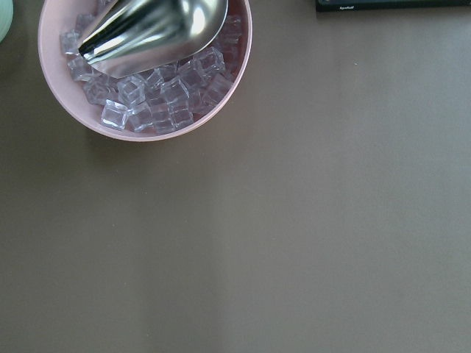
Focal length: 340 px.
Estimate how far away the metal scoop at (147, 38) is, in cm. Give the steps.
Real size: about 13.6 cm
Edge pixels: (80, 38), (213, 38)
Apparent size = 213 - 80 = 133 px
Distance = focal length * real size / apparent size = 340 * 13.6 / 133 = 34.8 cm
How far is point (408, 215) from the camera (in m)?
0.40
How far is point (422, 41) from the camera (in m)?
0.41
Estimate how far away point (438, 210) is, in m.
0.40
